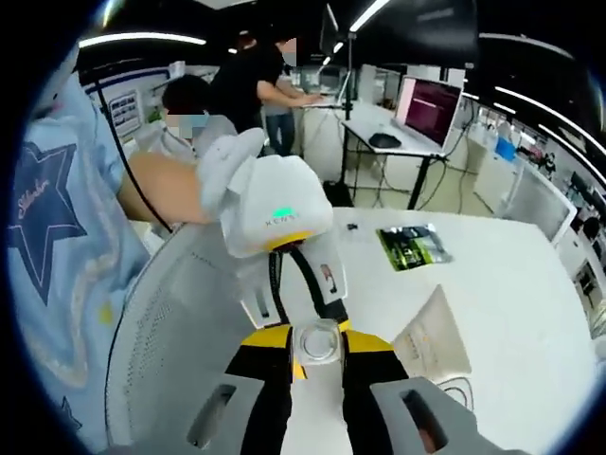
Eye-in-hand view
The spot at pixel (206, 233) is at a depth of 22.5 centimetres.
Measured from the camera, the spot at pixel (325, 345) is 10.4 centimetres away.
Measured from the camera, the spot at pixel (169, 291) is 16.8 centimetres away.
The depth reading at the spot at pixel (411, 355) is 12.0 centimetres.
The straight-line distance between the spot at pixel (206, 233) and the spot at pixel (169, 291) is 8.8 centimetres.
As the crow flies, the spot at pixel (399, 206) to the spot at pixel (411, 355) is 192.1 centimetres.
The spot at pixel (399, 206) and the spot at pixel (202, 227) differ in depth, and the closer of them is the spot at pixel (202, 227).
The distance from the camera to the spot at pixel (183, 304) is 18.7 centimetres.
